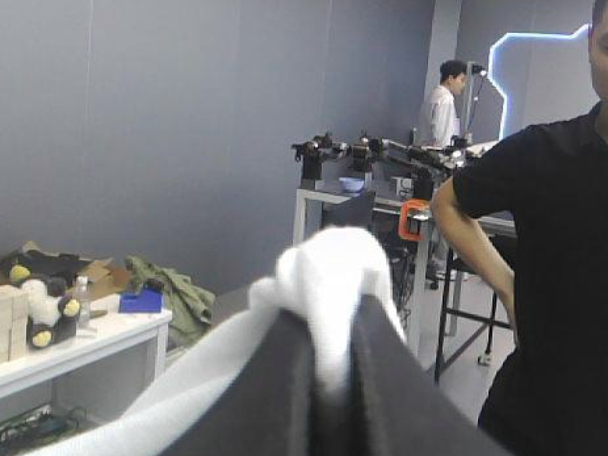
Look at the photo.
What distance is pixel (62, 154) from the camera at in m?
2.76 m

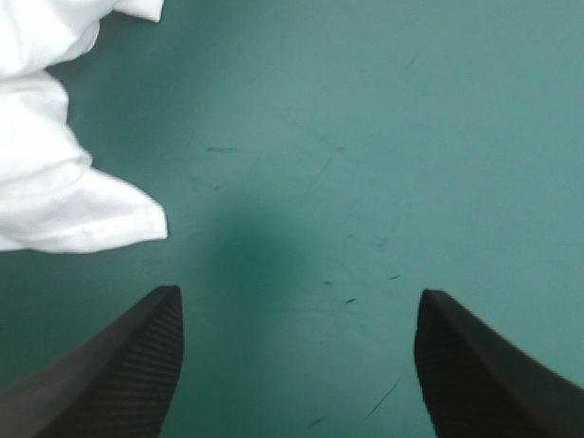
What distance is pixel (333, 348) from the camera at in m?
0.30 m

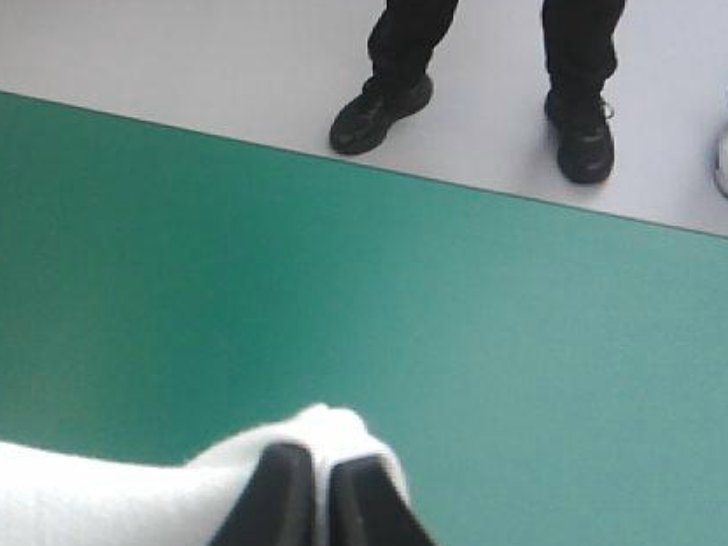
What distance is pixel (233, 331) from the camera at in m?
0.61 m

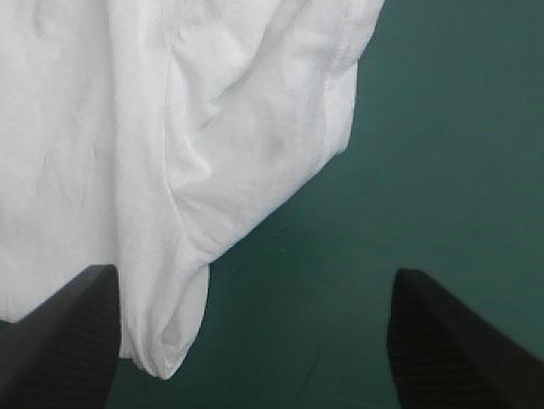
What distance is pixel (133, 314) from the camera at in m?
0.27 m

